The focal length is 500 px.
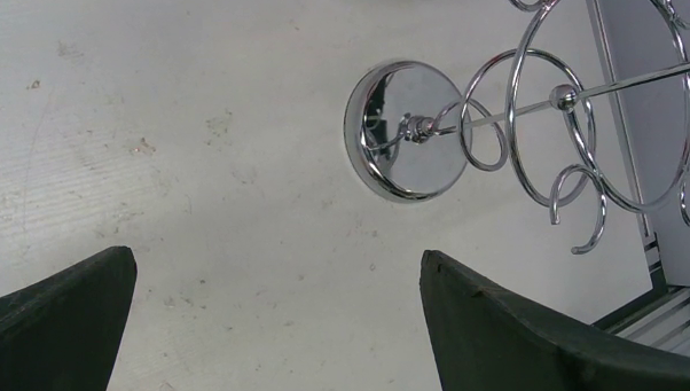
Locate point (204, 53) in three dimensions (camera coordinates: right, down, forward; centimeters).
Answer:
(-12.6, -12.8, 43.5)

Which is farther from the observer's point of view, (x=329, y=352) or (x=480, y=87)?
(x=480, y=87)

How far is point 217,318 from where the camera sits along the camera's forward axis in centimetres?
43.3

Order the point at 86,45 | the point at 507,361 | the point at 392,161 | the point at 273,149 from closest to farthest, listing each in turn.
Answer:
1. the point at 507,361
2. the point at 86,45
3. the point at 273,149
4. the point at 392,161

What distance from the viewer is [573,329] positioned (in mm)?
91

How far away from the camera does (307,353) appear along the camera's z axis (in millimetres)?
473

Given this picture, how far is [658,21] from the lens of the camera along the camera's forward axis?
67.0cm

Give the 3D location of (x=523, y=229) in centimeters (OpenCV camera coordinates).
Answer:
(20.8, 4.1, 60.7)

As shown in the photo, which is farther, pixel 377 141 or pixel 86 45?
pixel 377 141

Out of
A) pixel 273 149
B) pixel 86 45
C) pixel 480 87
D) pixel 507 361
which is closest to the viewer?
pixel 507 361

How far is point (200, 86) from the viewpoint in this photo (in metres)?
0.433

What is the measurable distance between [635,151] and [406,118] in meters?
0.396

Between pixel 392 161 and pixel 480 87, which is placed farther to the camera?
pixel 480 87

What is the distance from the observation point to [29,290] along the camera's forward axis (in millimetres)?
97

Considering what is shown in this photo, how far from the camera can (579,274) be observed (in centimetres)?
64.9

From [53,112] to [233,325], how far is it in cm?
23.6

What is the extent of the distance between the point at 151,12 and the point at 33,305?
387mm

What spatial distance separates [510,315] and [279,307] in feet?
1.269

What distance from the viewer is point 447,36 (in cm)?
56.4

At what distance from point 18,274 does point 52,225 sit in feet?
0.148

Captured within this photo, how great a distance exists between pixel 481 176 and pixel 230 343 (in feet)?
1.089

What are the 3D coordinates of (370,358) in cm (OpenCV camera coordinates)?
(2.5, 16.5, 50.5)

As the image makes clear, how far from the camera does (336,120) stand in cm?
49.6
